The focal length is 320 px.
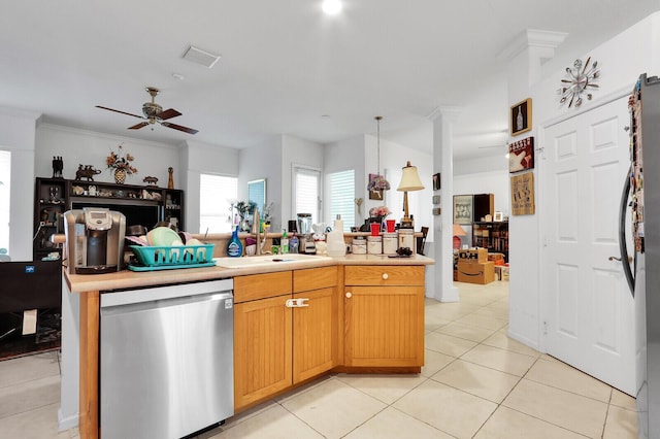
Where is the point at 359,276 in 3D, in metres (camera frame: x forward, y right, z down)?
(2.28, 0.21, 0.41)

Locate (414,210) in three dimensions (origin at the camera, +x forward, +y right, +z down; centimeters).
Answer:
(761, 202, -21)

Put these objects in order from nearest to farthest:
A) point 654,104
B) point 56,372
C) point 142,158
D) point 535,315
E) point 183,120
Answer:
point 654,104
point 56,372
point 535,315
point 183,120
point 142,158

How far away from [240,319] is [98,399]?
668 millimetres

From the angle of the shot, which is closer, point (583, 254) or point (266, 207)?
point (583, 254)

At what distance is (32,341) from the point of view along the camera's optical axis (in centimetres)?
306

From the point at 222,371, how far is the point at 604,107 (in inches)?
122

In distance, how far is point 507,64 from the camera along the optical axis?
3381 mm

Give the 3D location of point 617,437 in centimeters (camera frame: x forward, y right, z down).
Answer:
(166, 150, 114)

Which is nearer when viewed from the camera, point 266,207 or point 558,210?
point 558,210

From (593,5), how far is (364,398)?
349 cm

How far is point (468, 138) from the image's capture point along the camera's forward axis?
651 centimetres

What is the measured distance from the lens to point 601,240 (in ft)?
7.64

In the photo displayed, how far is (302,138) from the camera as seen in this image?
6.46 m

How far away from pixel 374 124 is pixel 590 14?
10.6 feet

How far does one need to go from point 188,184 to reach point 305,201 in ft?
8.07

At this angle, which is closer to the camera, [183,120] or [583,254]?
[583,254]

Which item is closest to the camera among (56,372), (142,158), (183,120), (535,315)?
(56,372)

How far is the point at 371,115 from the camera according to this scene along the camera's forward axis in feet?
17.0

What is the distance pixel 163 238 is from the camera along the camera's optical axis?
172 centimetres

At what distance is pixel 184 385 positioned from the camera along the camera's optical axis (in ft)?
5.01

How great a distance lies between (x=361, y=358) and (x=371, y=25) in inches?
110

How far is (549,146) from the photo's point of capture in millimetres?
2789
